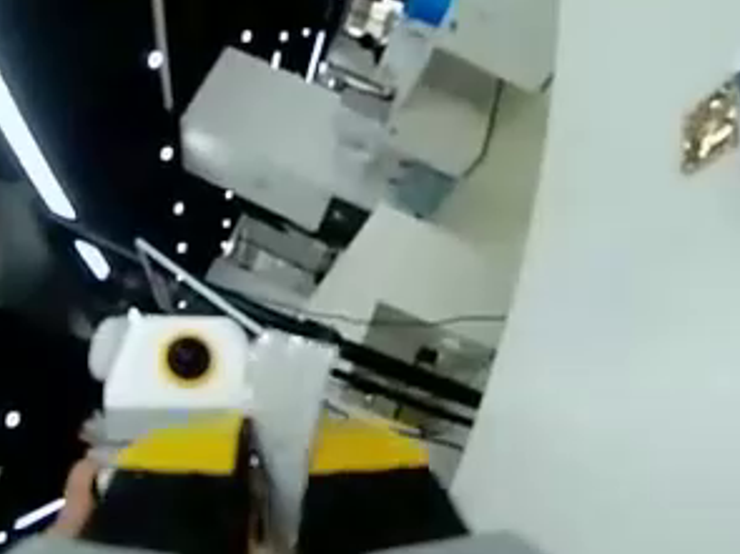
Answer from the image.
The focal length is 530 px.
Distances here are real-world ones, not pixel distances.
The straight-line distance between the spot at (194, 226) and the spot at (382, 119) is 7.9 ft.
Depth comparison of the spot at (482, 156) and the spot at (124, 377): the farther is the spot at (482, 156).
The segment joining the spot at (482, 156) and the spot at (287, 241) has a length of 7.5 ft.
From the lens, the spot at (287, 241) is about 17.0 ft away.
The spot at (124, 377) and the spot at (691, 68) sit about 1.5 ft from each other.
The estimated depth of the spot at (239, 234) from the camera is 17.3 ft.
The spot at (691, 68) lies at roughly 1.2 ft from the camera.
